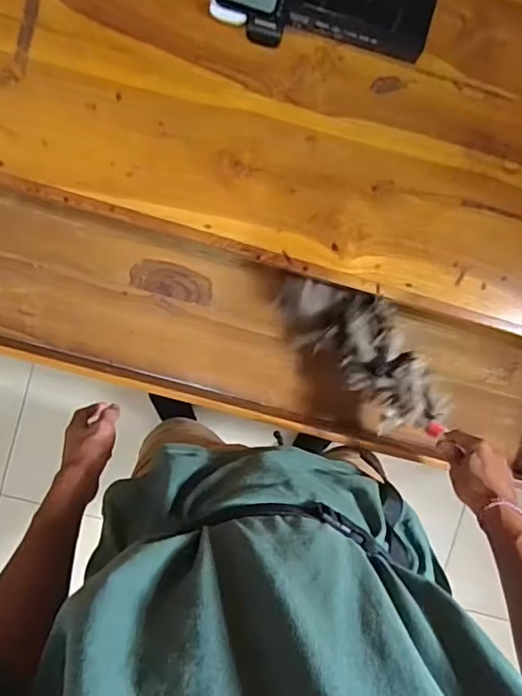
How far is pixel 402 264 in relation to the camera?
73.5cm

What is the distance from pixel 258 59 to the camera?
0.705m

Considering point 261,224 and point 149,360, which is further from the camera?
point 149,360

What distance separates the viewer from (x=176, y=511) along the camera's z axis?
468mm

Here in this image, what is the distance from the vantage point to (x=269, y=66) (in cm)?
70.7

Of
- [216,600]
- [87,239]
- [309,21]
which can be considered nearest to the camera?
[216,600]

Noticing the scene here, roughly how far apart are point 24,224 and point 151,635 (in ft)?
2.274

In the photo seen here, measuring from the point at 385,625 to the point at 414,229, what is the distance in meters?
0.542

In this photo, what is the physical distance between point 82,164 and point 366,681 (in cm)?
66.0

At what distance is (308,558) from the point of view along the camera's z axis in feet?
1.192

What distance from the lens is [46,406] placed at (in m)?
1.491

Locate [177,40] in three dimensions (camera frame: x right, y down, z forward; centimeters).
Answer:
(-10.2, -37.7, 70.5)

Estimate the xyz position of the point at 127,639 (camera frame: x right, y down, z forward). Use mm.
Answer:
(-69, 152, 283)

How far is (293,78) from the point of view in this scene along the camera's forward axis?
709 millimetres

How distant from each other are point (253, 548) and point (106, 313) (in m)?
0.572

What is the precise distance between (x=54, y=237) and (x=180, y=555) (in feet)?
1.973

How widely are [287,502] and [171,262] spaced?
1.593 feet

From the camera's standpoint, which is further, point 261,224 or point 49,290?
point 49,290

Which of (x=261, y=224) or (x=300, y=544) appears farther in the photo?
(x=261, y=224)

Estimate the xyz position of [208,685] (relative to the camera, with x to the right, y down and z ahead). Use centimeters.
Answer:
(-2.5, 15.7, 25.0)

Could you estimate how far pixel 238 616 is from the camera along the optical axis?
1.005ft

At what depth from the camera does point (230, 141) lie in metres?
0.712

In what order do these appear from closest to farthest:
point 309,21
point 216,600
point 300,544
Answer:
point 216,600 → point 300,544 → point 309,21
